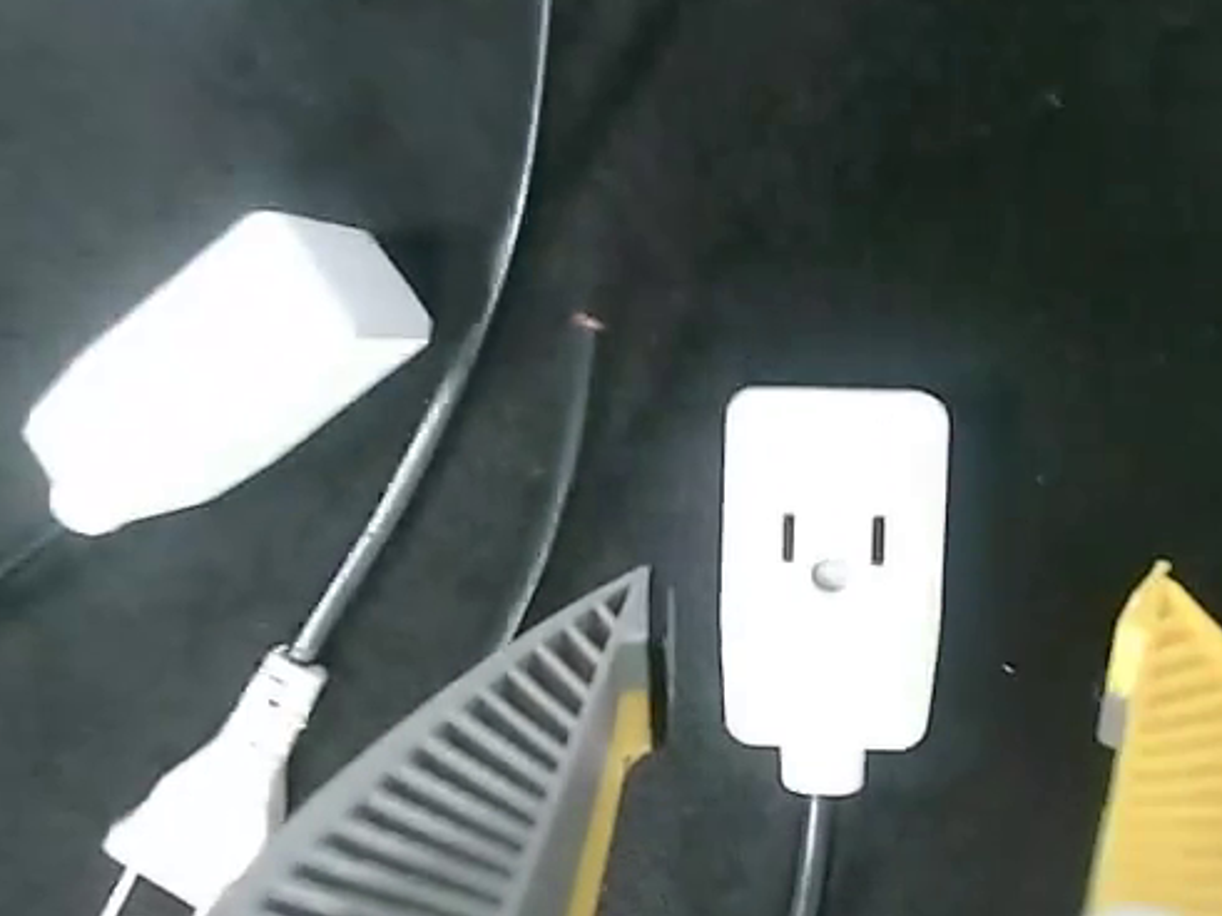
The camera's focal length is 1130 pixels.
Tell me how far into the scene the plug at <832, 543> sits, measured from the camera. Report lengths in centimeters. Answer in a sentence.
The camera is separated from the plug at <832, 543> by 14 cm.
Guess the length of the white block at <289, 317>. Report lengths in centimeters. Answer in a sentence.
Physically, the white block at <289, 317> is about 5 cm in length.
